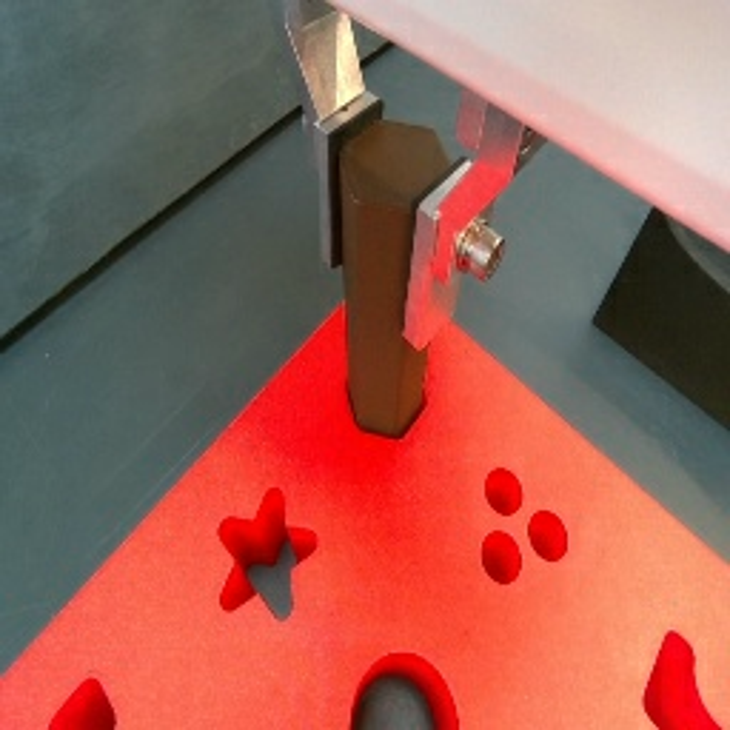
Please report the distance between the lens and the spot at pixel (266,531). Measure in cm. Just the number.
18.9

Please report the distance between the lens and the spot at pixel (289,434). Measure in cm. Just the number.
18.9

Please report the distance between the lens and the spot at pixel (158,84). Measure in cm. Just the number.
30.2

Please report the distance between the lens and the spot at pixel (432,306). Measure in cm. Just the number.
13.0

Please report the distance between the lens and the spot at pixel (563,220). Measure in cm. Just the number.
31.5

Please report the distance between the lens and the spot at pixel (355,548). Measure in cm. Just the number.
16.9

